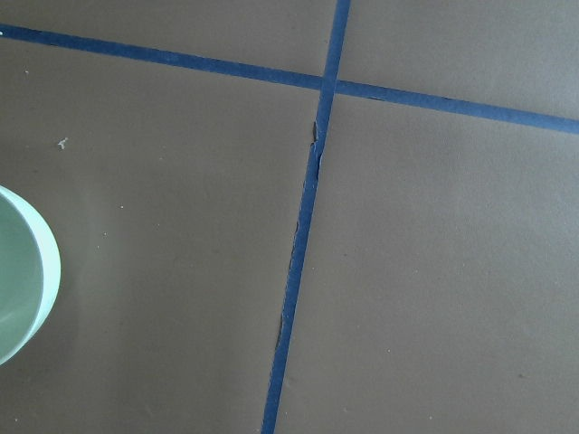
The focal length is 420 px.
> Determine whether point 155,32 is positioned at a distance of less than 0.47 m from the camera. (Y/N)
Y
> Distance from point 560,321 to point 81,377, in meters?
Approximately 0.372 m
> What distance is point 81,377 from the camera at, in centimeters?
Approximately 32.6 cm
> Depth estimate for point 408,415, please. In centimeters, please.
Approximately 32.3 cm
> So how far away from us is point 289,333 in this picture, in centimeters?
Approximately 32.2 cm
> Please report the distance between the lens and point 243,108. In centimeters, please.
Approximately 31.5 cm
